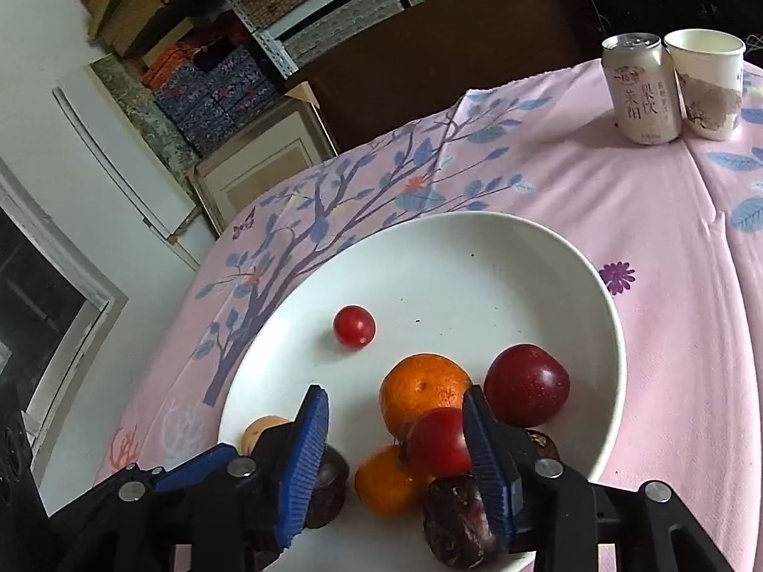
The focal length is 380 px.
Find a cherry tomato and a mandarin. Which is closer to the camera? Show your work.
Cherry tomato: pixel (354, 327), depth ~ 24.9 cm
Mandarin: pixel (424, 389), depth ~ 16.9 cm
Depths: 16.9 < 24.9
Closer to the camera: mandarin
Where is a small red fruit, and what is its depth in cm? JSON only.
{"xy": [438, 442], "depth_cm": 13.6}
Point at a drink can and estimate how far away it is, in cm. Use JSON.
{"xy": [644, 88], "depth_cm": 21.7}
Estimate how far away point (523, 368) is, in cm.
15.3
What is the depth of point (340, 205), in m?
0.46
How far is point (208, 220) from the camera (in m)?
1.45
